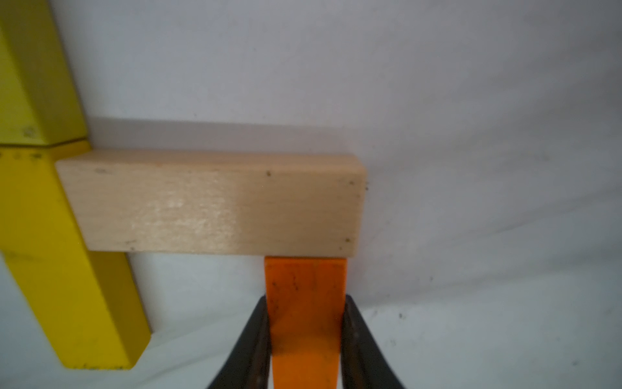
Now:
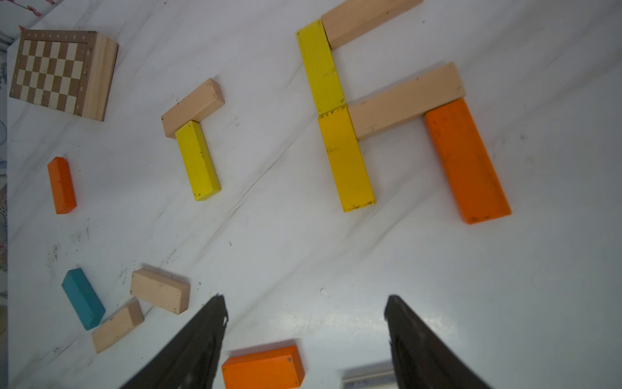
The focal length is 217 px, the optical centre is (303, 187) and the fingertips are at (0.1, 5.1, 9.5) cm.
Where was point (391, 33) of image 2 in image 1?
out of view
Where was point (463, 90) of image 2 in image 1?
[353, 246]
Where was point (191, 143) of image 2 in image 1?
out of view
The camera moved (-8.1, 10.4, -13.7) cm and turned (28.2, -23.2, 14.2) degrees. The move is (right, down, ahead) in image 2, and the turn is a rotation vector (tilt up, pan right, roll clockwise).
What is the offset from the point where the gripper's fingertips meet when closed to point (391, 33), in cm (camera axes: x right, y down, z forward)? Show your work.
Same point in image 1: out of view, so can't triangulate
Estimated depth ≈ 20.8 cm
Right of the camera ≈ 8.4 cm
Down from the camera ≈ -13.7 cm
Offset = (right, down, depth) - fingertips = (8.4, -13.7, 20.8) - (0.1, 5.1, 9.5) = (8.3, -18.8, 11.3) cm
Is that point where the fingertips would close? no
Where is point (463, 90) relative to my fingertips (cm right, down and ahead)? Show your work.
Same point in image 1: (353, 246)
Lens distortion: small
With the camera's turn undone = (353, 246) rotated by (-28.2, 23.2, -14.2) degrees = (549, 393)
Parallax in y = 393 - 90 = 303 px
Pixels from centre = 393 - 187 = 206 px
Depth = (focal length × move down - pixels from centre × move ahead) / parallax = (217 × 10.4 - 206 × (-13.7)) / 303 = (2256.8 - (-2822.2)) / 303 = 5079 / 303 = 16.8 cm
Right of the camera ≈ 12.4 cm
Down from the camera ≈ -7.0 cm
Offset = (right, down, depth) - fingertips = (12.4, -7.0, 16.8) - (0.1, 5.1, 9.5) = (12.3, -12.1, 7.3) cm
Is that point where the fingertips would close? no
